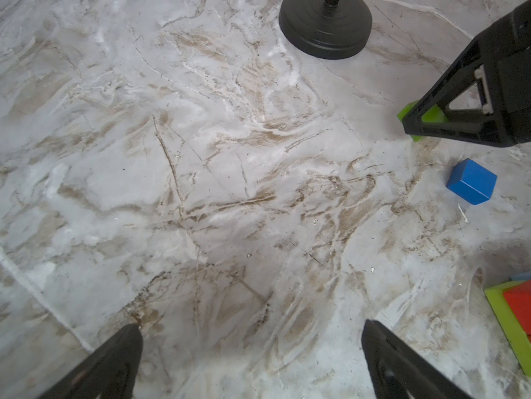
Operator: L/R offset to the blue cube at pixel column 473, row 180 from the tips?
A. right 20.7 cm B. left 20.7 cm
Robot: A.
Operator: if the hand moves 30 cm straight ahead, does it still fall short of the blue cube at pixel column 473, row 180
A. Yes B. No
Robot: B.
